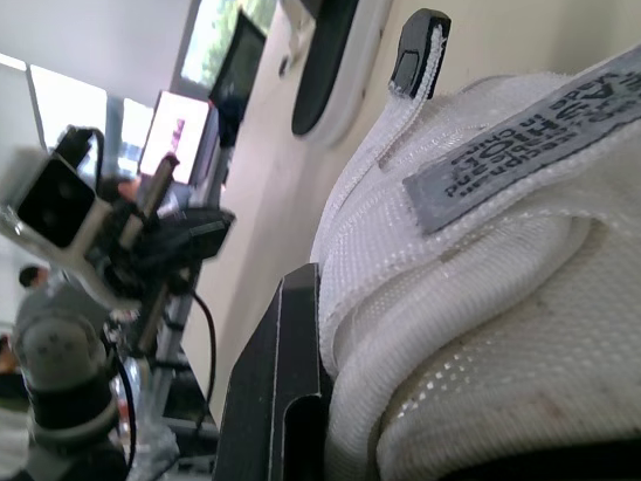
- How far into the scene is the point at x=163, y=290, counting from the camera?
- 25.1cm, roughly.
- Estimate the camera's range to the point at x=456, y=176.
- Roughly 6.2cm from the viewpoint.
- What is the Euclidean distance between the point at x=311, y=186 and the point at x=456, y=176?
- About 28.2cm apart.
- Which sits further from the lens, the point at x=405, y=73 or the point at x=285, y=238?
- The point at x=285, y=238, I'd say.
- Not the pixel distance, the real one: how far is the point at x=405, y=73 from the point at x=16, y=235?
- I get 20.7cm.
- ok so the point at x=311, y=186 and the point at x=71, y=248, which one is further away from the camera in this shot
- The point at x=311, y=186, it's more distant.
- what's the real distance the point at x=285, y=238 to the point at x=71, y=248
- Approximately 16.2cm.
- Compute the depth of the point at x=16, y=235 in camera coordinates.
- 21.8cm or so.
